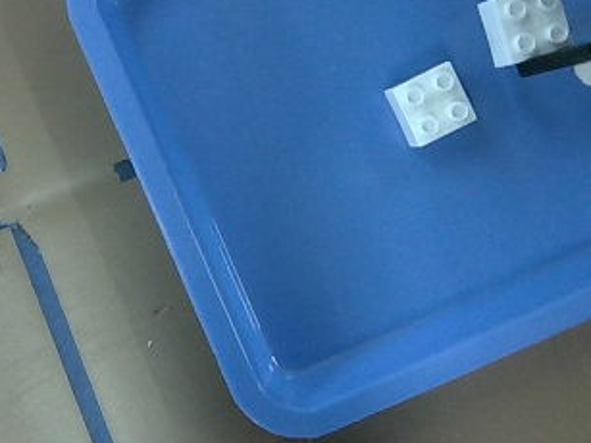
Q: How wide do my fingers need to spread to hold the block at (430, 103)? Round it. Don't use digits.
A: Four centimetres.
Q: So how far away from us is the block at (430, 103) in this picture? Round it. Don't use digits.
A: Forty-four centimetres.
